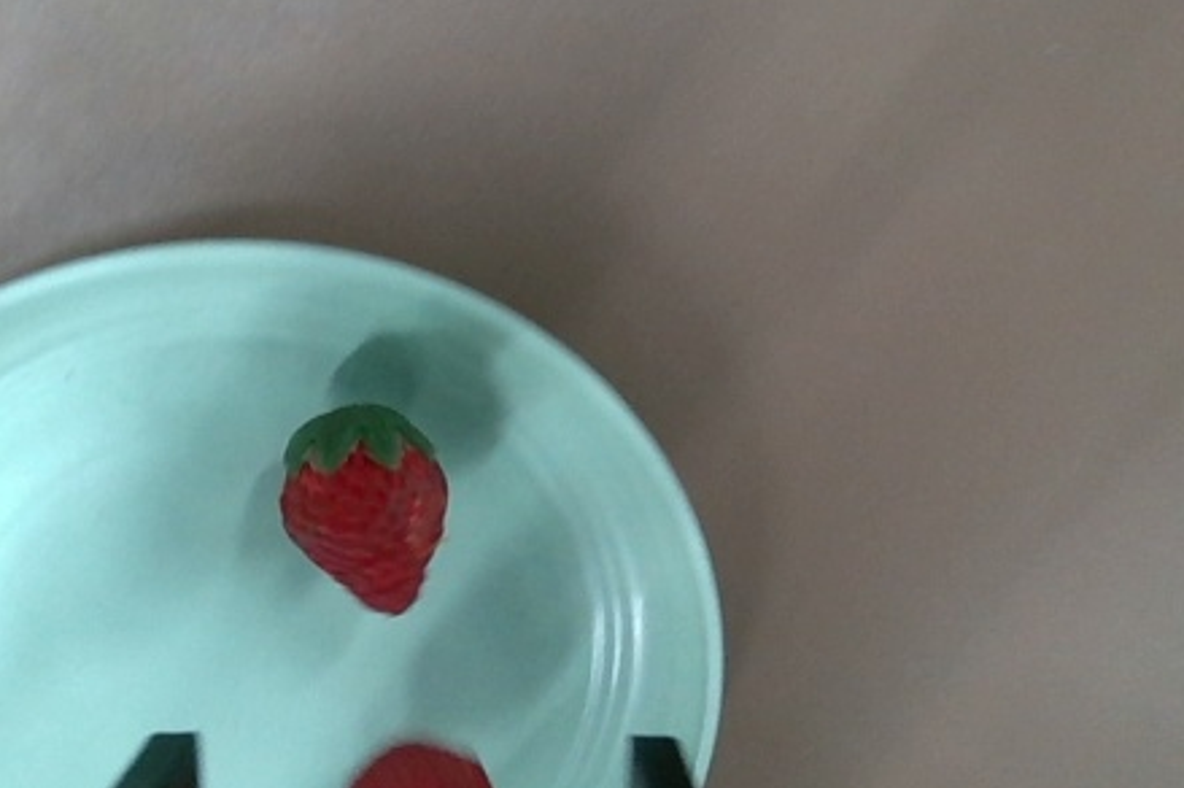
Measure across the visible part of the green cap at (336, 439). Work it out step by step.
True span ≈ 2.5 cm
Edge pixels: (288, 443), (423, 432)
Span in the image = √((423 − 288)² + (443 − 432)²) = 135 px
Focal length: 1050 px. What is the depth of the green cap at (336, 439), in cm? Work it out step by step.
Depth = focal length × true span / span in the image = 1050 × 2.5 / 135 = 19.4 cm
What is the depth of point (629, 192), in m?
0.217
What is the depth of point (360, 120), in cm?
20.3
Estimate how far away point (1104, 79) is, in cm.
23.2
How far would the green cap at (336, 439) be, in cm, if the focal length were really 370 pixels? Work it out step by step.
Depth = focal length × true span / span in the image = 370 × 2.5 / 135 = 6.9 cm
